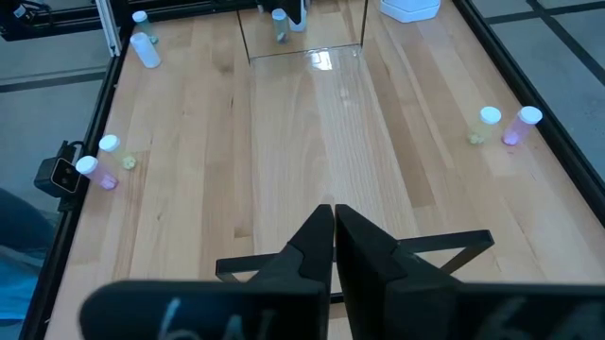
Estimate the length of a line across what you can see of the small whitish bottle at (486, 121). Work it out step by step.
Real size ≈ 6.5 cm
Opposite edges: (472, 144), (495, 108)
Size in the image = √((495 − 472)² + (144 − 108)²) = 43 px
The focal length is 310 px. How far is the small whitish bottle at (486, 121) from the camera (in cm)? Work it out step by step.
Distance = focal length × real size ÷ size in the image = 310 × 6.5 ÷ 43 = 46.9 cm
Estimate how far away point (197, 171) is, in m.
0.480
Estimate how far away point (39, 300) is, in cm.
38.9
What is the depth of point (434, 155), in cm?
46.4
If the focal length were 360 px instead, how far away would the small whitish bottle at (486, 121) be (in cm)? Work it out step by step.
Distance = focal length × real size ÷ size in the image = 360 × 6.5 ÷ 43 = 54.4 cm
